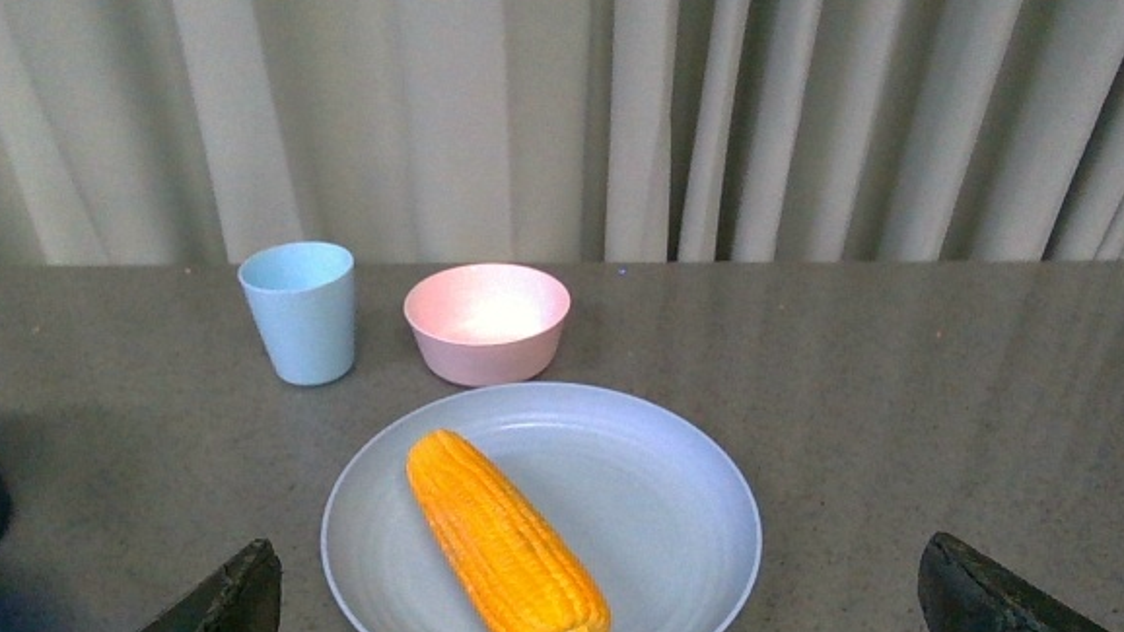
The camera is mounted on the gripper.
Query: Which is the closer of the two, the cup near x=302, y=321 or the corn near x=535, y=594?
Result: corn
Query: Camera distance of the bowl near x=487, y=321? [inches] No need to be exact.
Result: 24
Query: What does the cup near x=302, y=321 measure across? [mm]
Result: 67
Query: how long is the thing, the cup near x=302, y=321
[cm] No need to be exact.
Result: 11
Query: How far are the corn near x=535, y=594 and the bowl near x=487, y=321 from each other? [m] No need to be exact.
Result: 0.31
